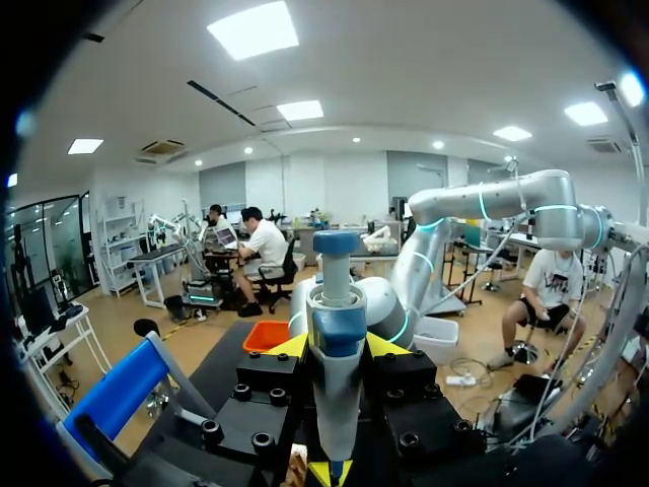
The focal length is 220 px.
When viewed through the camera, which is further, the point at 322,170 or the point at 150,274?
the point at 322,170

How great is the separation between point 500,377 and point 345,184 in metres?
4.927

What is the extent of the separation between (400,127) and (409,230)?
1.990m

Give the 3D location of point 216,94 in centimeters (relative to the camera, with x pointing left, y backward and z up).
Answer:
(136.4, -168.5, 183.3)

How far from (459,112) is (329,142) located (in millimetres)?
2739

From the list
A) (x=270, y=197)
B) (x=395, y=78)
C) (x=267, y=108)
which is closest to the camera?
(x=395, y=78)

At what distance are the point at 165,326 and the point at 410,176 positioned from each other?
230.00 inches

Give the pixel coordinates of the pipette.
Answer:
(337,407)

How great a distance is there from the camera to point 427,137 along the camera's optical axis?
11.668 ft

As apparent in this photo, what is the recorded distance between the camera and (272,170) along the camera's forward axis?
5.025 m

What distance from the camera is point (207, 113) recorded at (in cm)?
205.4

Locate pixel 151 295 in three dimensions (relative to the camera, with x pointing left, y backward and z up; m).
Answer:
(3.089, -2.599, -0.703)

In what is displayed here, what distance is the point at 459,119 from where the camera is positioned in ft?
8.381

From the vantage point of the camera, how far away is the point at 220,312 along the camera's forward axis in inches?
91.66

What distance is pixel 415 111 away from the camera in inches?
102.09

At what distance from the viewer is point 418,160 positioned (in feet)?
16.290

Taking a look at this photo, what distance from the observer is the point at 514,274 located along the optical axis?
116.60 inches

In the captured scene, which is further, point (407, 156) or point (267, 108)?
point (407, 156)
